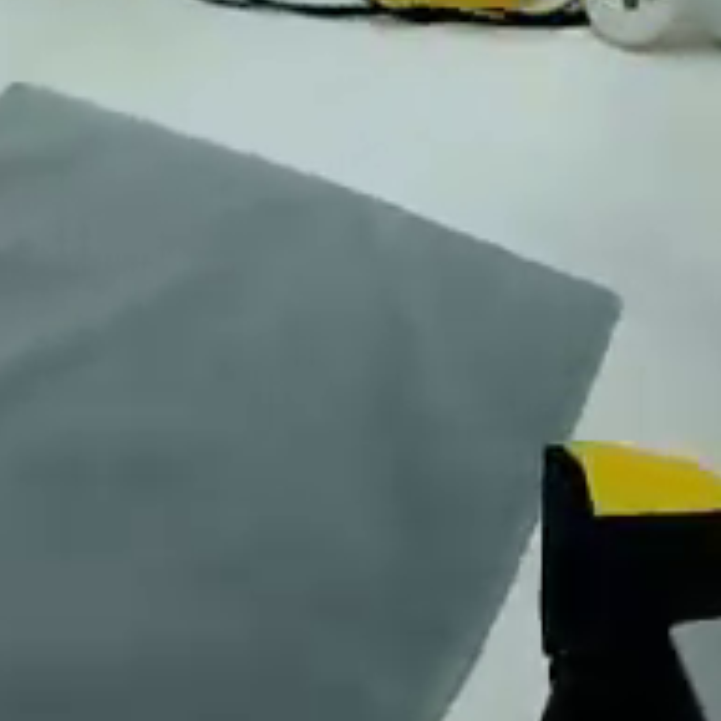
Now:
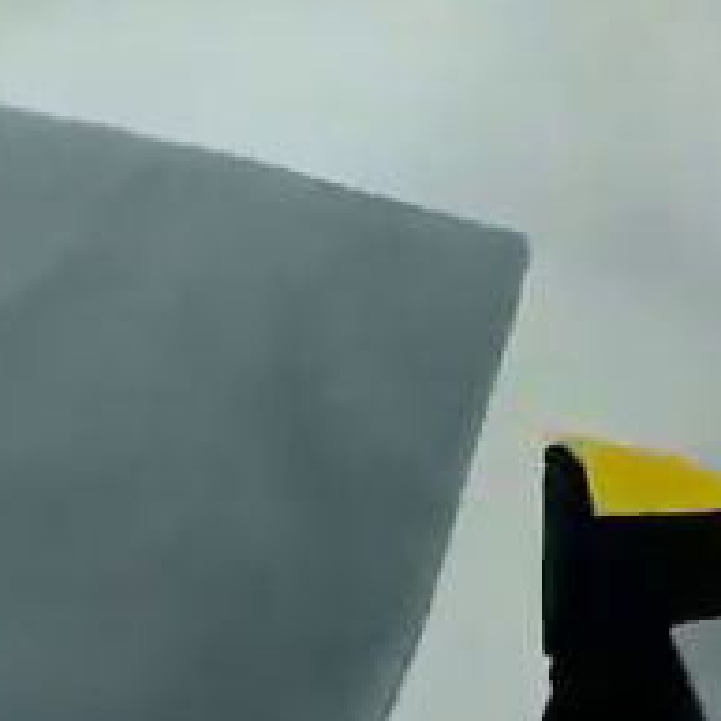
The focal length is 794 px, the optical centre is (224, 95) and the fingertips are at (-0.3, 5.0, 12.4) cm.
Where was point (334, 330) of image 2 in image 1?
[432, 362]
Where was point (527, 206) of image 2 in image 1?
[621, 267]
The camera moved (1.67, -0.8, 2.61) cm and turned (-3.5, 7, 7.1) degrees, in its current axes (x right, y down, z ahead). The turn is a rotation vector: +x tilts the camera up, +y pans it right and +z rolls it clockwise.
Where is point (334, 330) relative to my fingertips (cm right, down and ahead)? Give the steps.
Match in image 1: (432, 362)
Lens distortion: too large to triangulate
Estimated depth ≈ 25.3 cm
Right of the camera ≈ 3.7 cm
Down from the camera ≈ 7.8 cm
Offset = (right, down, depth) - fingertips = (3.7, 7.8, 25.3) - (-0.3, 5.0, 12.4) = (4.0, 2.8, 12.9) cm
Would closing now pinch that exact spot? no
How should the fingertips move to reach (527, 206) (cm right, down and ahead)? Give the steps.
Match in image 1: (621, 267)
Lens distortion: too large to triangulate
Estimated depth ≈ 29.1 cm
Right of the camera ≈ 11.8 cm
Down from the camera ≈ 4.3 cm
Offset = (right, down, depth) - fingertips = (11.8, 4.3, 29.1) - (-0.3, 5.0, 12.4) = (12.1, -0.7, 16.7) cm
Would closing now pinch that exact spot? no
